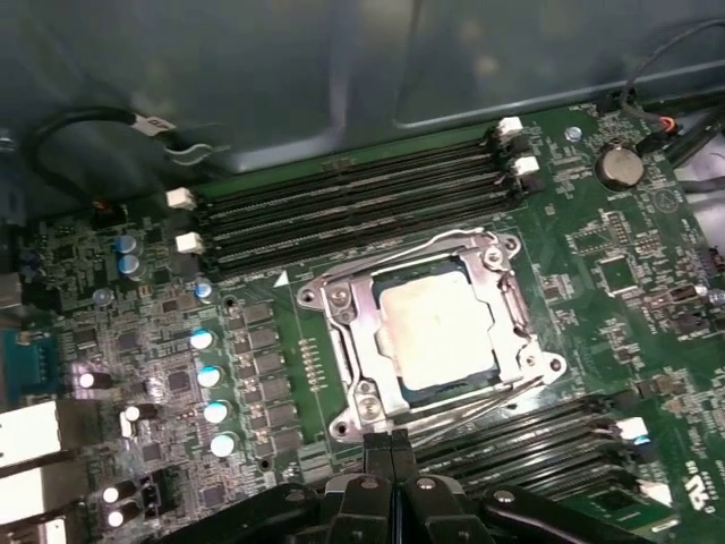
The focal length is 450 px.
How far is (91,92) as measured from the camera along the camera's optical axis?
0.458 feet

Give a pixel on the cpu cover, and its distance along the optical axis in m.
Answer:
(343, 319), 0.187 m

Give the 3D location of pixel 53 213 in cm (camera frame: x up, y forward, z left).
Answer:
(2.7, 19.0, 13.1)

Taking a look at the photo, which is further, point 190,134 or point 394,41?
point 190,134

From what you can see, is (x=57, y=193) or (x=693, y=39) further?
(x=693, y=39)

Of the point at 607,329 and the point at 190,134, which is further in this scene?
the point at 607,329

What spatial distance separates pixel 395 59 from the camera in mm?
162

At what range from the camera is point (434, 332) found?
7.23 inches

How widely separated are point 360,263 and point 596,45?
0.443ft

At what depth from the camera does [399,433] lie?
148 mm

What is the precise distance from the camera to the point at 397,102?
7.41 inches

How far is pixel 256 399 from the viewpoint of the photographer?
0.18 meters

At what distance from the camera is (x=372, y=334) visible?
183mm

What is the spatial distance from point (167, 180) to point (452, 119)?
0.13m

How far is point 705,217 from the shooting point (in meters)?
0.23

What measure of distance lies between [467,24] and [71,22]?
120mm

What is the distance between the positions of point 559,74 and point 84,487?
25.8cm

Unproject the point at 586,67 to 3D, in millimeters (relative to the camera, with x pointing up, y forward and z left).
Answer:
(95, 201, -102)
